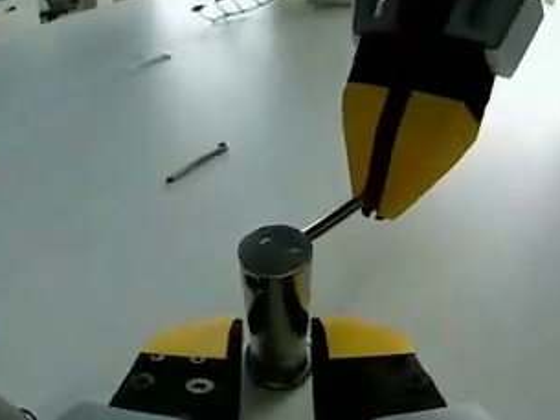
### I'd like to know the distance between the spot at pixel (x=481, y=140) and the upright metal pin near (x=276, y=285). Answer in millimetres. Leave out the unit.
241

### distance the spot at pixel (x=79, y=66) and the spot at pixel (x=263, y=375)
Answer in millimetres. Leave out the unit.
463

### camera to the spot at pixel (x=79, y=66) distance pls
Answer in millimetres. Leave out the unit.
433

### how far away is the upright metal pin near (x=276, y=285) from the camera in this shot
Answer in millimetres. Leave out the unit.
100

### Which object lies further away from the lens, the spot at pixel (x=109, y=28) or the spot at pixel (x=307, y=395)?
spot at pixel (x=109, y=28)

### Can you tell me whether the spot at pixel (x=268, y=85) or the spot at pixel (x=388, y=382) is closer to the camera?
spot at pixel (x=388, y=382)

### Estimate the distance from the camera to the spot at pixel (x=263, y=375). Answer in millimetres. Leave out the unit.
132

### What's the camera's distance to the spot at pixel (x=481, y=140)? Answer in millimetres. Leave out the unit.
269

